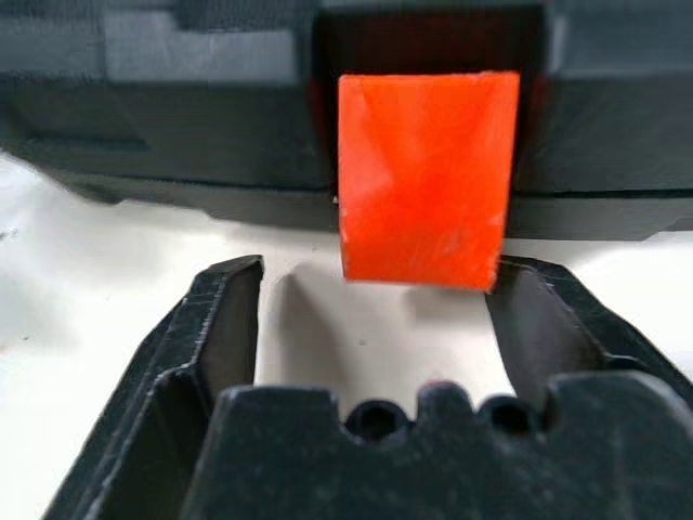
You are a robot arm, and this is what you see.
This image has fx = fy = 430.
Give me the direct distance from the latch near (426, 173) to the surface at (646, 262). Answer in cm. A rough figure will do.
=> 7 centimetres.
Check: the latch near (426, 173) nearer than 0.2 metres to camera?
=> Yes.
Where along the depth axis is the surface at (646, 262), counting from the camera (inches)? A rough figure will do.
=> 4 inches.
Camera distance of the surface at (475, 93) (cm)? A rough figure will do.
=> 7 centimetres.
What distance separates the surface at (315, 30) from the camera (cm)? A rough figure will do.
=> 7 centimetres.
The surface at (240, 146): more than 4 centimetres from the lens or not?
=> Yes.
